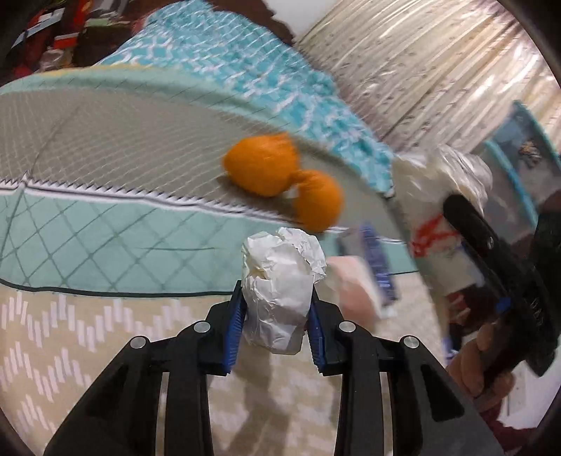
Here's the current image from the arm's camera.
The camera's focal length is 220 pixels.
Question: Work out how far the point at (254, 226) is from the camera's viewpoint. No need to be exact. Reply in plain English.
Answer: About 9in from the camera.

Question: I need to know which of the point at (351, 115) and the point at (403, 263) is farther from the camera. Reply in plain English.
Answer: That would be the point at (351, 115).

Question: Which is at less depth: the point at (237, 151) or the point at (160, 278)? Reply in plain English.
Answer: The point at (160, 278).

